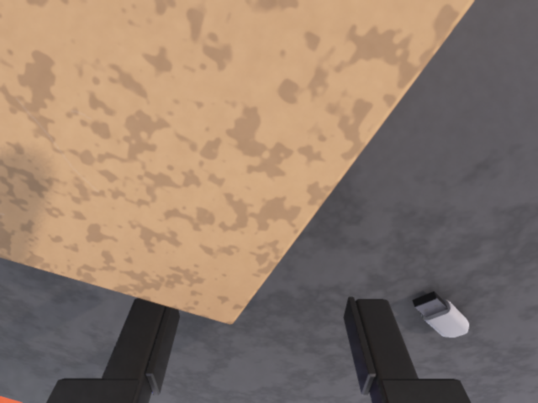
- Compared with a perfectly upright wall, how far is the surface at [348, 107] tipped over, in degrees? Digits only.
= 90
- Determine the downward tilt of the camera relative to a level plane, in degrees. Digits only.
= 52
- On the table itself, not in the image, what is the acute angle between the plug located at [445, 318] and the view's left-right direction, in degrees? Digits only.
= 46
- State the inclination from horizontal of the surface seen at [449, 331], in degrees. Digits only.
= 1
